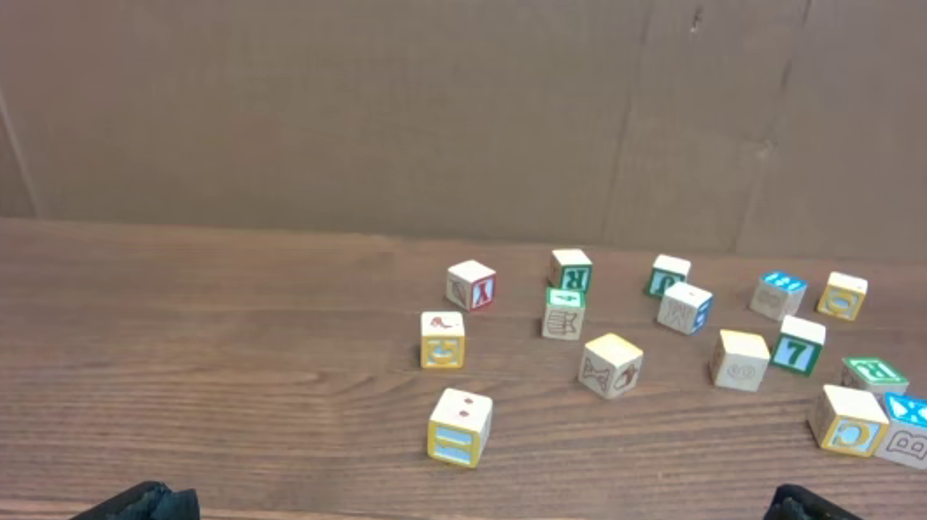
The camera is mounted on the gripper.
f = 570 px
<question>Range to the picture-face cube at (847, 417)? A rough figure will do. Tell me briefly.</question>
<answer>Estimated at 14 in.</answer>
<question>Is the width of the small wooden cube at (614, 358) above 0.9 in? (Y/N)</question>
<answer>Y</answer>
<question>Camera distance of the cream picture cube at (742, 356)? A rough figure will do. Tell me briefly.</question>
<answer>The camera is 16 in from the cream picture cube at (742, 356).</answer>
